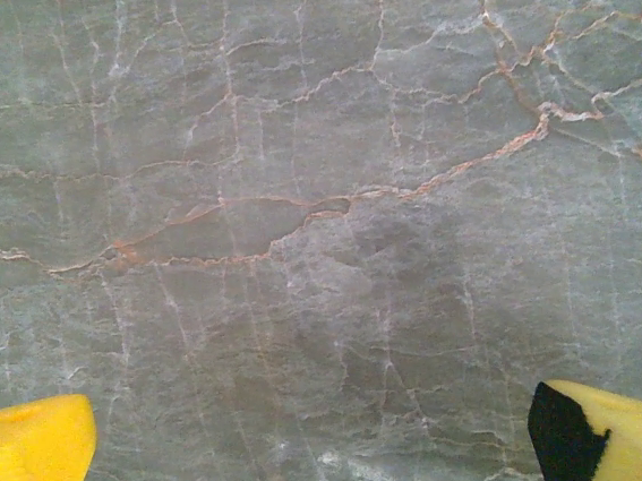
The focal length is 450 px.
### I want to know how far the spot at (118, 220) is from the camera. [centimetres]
13.4

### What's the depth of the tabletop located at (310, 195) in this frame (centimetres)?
12.4

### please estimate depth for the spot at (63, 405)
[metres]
0.083

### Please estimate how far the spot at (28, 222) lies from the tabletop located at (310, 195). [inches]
3.7

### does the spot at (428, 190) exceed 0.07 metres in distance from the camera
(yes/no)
yes

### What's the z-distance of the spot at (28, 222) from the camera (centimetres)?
14.0

